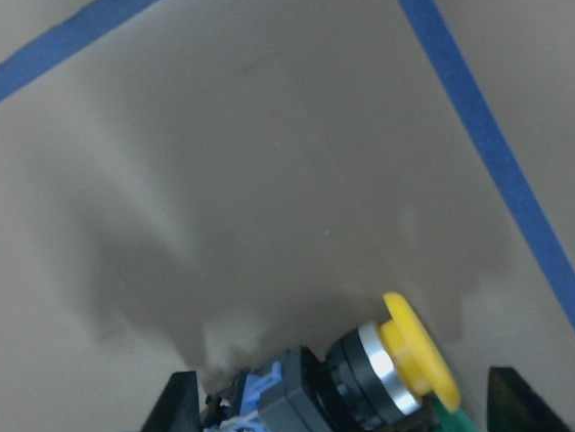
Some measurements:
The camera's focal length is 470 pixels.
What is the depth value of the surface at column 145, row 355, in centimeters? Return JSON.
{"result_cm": 16.9}
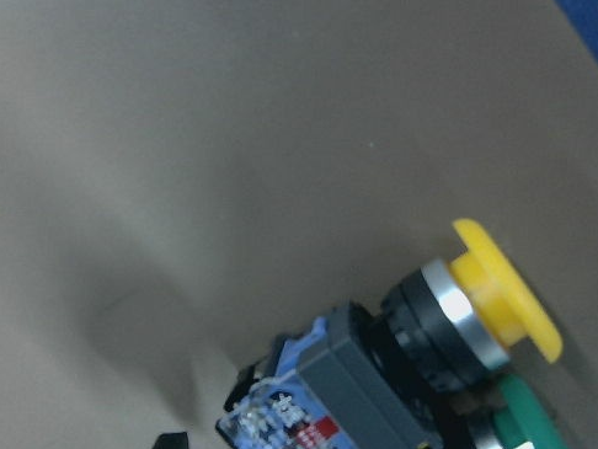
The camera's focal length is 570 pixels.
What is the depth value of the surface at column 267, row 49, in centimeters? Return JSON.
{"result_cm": 14.9}
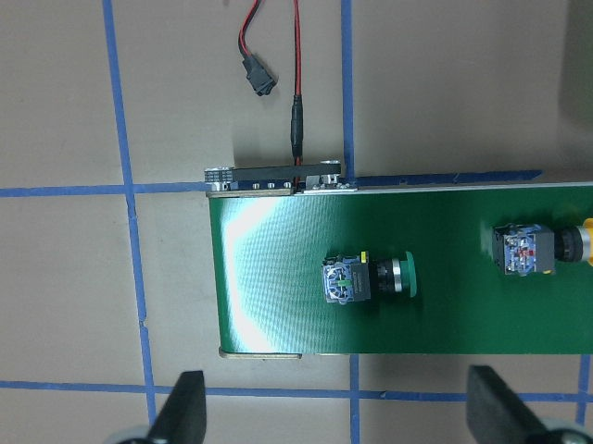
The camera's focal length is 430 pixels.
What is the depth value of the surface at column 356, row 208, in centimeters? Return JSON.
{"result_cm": 37.2}
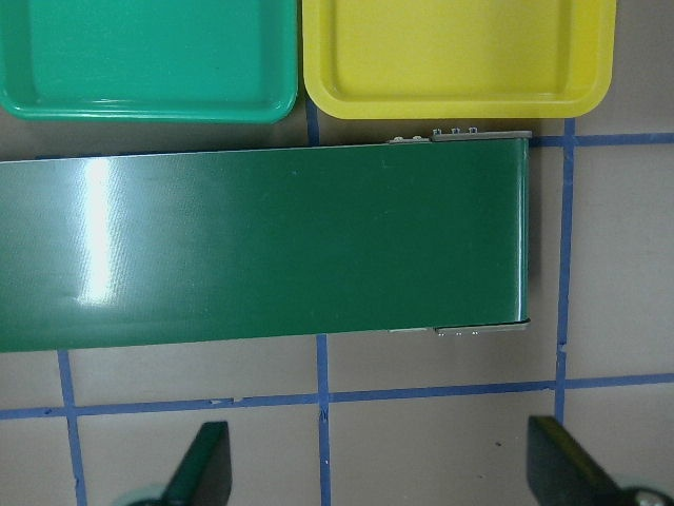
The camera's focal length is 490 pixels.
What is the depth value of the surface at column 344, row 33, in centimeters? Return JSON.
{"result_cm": 42.9}
